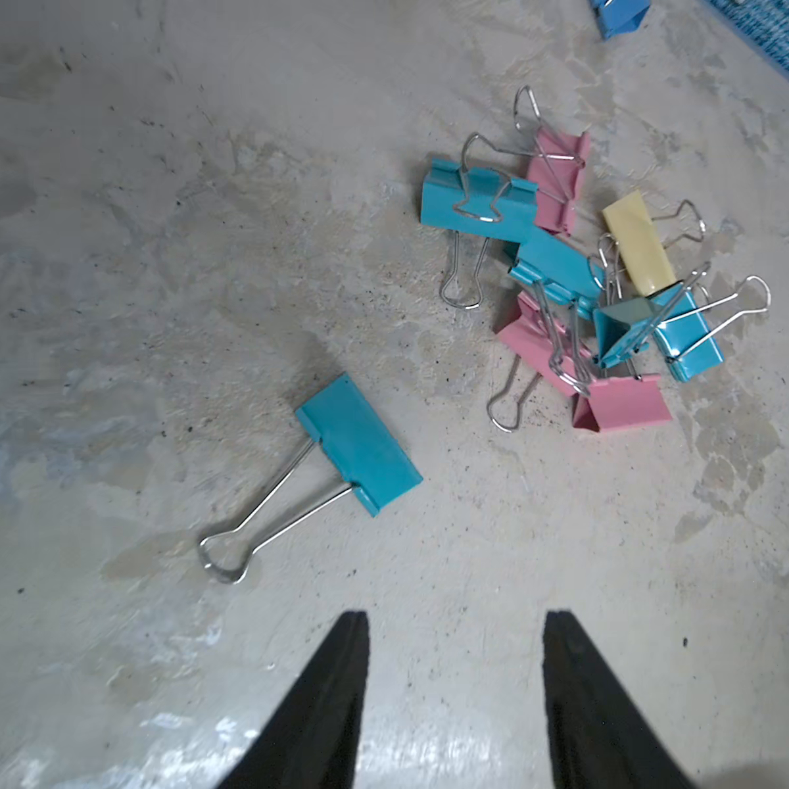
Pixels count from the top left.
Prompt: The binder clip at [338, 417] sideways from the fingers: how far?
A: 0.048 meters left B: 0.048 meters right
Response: A

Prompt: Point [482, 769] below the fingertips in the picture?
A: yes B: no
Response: A

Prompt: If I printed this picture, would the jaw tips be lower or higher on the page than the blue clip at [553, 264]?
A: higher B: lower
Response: B

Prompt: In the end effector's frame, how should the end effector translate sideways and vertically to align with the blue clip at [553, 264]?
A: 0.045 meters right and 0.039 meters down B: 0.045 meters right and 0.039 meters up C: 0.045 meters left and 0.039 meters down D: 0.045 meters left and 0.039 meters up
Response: B

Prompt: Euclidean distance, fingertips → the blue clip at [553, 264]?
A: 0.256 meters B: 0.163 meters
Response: B

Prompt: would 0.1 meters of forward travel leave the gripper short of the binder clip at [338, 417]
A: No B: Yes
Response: A

